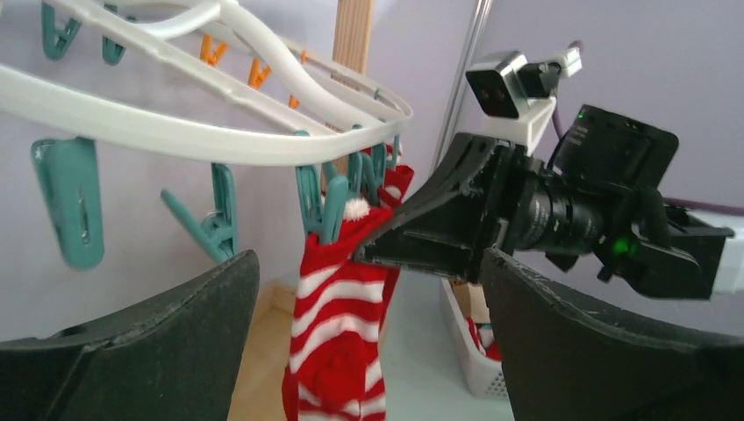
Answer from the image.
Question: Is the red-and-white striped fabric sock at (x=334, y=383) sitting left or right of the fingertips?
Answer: left

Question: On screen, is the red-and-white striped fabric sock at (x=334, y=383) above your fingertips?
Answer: Nope.

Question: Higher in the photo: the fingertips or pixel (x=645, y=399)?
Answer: The fingertips.

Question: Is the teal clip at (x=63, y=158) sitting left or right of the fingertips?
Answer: left

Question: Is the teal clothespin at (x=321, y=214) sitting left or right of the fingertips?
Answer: left

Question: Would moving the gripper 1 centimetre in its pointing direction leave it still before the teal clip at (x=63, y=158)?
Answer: Yep.

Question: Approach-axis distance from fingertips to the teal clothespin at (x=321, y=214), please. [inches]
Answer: 2.3

